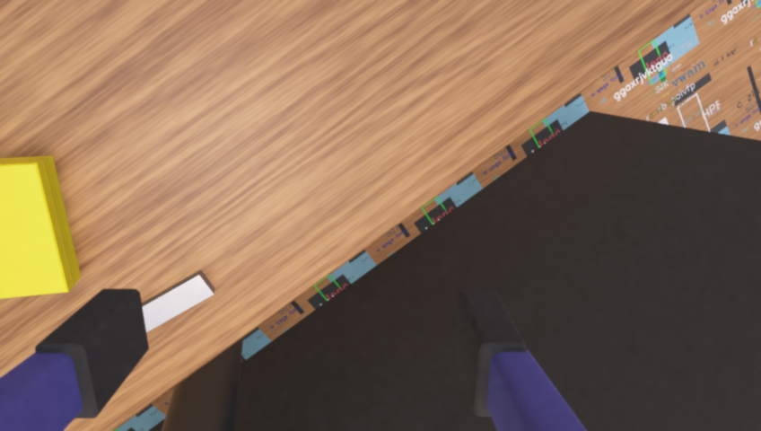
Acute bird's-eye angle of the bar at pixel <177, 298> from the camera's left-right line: 27 deg
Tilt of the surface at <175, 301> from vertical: 90 deg
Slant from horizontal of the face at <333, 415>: 90 deg
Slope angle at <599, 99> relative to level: 0 deg
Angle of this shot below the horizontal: 68 deg
